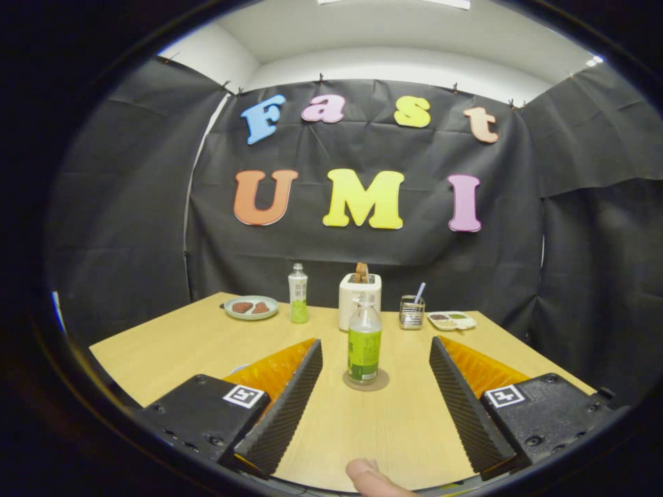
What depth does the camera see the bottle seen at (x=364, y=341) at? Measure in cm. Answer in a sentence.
I'd estimate 36.3 cm.
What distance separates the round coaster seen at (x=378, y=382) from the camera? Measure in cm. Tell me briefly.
37.8 cm.
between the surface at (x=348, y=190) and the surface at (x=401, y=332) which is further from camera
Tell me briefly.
The surface at (x=348, y=190), I'd say.
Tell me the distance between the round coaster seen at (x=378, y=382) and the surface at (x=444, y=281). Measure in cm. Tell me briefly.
About 66.2 cm apart.
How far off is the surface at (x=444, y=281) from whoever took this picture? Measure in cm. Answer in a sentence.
I'd estimate 87.6 cm.
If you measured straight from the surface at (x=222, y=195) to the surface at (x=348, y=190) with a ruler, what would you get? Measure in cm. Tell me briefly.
Around 64.6 cm.
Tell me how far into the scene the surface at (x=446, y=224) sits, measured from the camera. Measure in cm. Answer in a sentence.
It's roughly 86.6 cm from the lens.
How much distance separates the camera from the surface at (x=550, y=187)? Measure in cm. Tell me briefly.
Depth: 60.7 cm.
